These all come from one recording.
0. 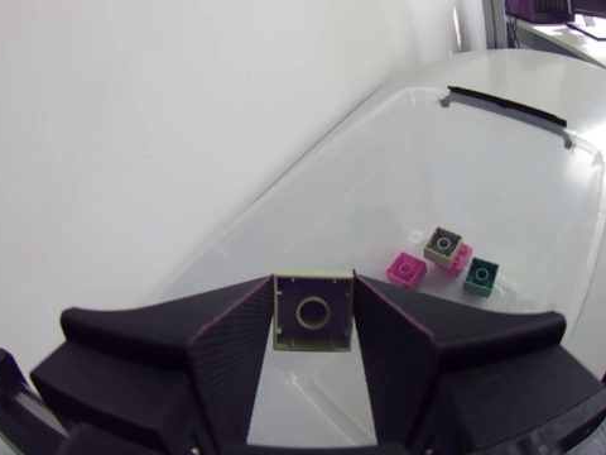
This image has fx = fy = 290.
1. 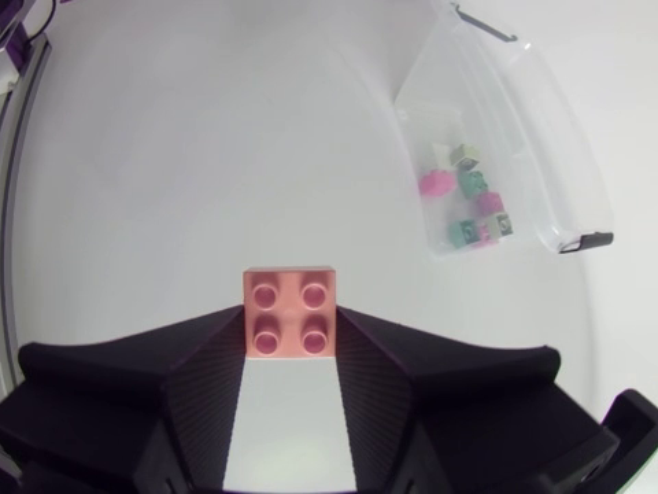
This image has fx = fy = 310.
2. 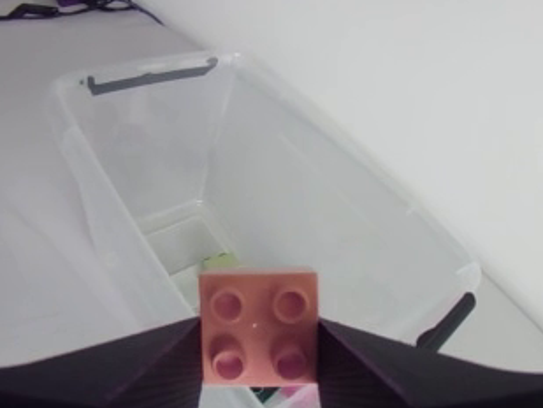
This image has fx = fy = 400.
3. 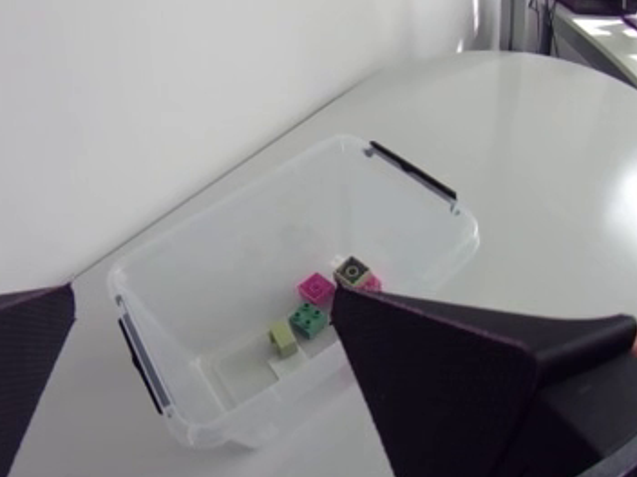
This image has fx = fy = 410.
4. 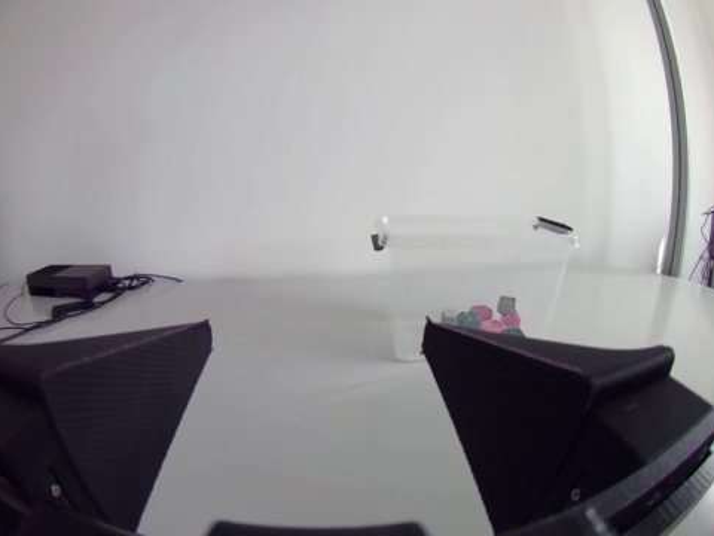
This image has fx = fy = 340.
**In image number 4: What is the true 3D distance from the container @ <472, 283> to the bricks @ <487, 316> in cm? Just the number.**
5.9

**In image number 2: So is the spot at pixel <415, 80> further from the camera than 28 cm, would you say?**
Yes

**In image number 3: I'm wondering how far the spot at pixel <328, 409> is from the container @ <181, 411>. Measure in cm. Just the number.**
19.2

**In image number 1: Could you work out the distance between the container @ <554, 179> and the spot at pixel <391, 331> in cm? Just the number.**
43.7

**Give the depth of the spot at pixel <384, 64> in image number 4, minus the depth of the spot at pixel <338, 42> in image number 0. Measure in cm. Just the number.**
20.8

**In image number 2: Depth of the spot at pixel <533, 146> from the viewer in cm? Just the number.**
41.1

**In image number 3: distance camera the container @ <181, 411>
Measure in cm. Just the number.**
26.3

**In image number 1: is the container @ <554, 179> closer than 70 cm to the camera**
Yes

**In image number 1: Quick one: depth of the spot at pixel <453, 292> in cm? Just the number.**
35.3

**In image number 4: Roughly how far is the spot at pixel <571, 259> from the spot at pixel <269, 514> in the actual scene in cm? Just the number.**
104.7

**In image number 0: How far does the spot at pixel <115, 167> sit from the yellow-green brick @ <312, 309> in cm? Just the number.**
34.4

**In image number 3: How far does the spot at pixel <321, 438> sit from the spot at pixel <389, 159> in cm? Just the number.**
28.4

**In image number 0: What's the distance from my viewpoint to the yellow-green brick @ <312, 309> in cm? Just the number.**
10.2

